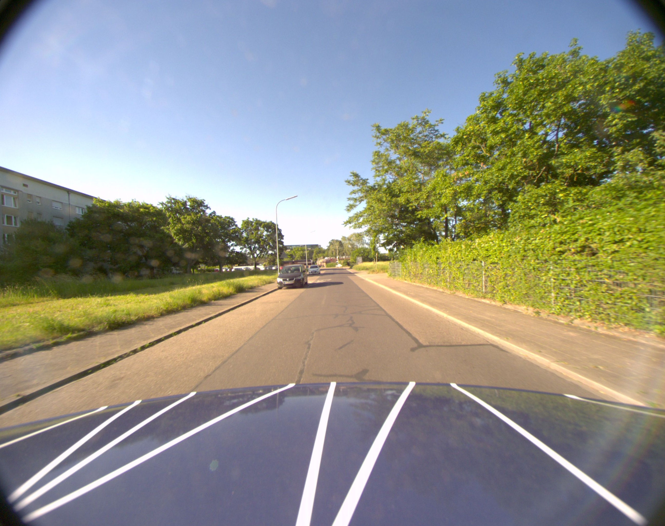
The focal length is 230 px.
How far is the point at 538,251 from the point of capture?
229 inches

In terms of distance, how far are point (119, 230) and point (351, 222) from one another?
39.8m

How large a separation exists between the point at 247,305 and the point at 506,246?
993cm

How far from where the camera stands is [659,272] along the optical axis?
3.66 metres

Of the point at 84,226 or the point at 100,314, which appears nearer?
the point at 100,314

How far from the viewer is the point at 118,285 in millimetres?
14972

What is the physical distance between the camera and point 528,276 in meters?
6.13

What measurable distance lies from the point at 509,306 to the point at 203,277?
27612mm

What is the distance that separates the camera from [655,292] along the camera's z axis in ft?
12.1

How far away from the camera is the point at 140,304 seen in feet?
30.8

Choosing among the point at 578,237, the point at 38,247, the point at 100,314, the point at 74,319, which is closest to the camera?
the point at 578,237

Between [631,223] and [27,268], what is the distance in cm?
3951

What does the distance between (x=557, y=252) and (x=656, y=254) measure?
168 centimetres

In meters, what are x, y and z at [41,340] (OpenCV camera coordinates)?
(-6.44, 1.65, 5.15)

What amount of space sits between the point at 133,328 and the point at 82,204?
56447 mm

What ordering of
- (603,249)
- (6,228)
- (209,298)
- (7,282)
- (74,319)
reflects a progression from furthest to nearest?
(6,228), (7,282), (209,298), (74,319), (603,249)

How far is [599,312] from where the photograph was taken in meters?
4.49

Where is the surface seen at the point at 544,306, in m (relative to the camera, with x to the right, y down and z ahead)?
(5.20, 1.00, 5.77)

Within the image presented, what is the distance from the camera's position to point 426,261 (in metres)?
12.9

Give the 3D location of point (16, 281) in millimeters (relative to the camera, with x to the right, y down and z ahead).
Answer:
(-29761, 1513, 21875)

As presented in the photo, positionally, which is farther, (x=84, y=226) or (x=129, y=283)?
(x=84, y=226)

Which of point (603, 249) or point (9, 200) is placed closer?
point (603, 249)

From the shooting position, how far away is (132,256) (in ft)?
122
